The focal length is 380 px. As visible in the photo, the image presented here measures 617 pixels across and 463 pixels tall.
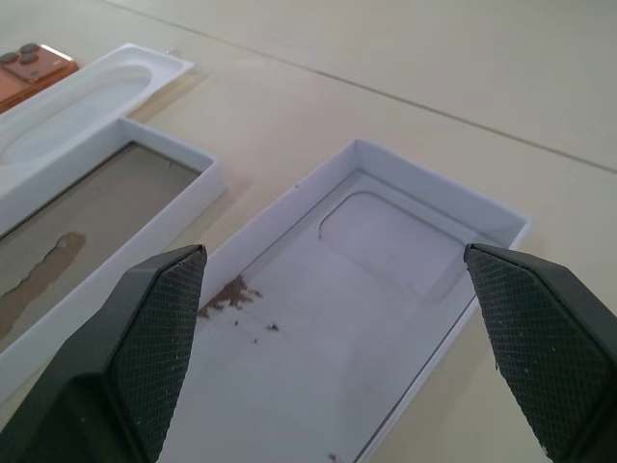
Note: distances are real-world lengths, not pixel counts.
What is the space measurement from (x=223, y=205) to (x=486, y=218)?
0.144 m

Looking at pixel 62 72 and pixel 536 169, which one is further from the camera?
pixel 62 72

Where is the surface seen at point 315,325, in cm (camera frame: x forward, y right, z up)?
(17.2, 0.6, -4.3)

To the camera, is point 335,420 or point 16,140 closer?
point 335,420

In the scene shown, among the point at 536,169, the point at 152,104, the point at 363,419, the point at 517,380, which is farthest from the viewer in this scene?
the point at 152,104

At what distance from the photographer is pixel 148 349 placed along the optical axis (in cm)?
6.7

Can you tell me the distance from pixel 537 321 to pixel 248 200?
177mm

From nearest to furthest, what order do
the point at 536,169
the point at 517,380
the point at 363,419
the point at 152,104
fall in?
the point at 517,380 < the point at 363,419 < the point at 536,169 < the point at 152,104

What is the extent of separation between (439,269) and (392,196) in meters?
0.053

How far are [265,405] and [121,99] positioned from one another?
269mm

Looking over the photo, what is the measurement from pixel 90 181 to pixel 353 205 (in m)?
0.174

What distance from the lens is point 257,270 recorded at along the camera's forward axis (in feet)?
0.633

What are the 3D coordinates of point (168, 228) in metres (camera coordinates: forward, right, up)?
(0.203, -0.072, 0.002)

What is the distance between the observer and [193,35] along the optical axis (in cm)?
37.2

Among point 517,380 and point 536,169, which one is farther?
point 536,169

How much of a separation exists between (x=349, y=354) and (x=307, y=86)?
0.704 feet

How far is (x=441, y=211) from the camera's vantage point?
0.667 ft

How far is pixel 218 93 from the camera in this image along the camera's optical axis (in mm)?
308

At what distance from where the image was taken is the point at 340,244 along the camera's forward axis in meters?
0.198

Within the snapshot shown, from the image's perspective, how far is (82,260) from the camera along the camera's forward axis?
212 mm

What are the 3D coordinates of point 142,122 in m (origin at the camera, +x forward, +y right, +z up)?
(0.289, -0.123, 0.083)

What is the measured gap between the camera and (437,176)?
0.195 m

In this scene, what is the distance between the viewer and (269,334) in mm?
171
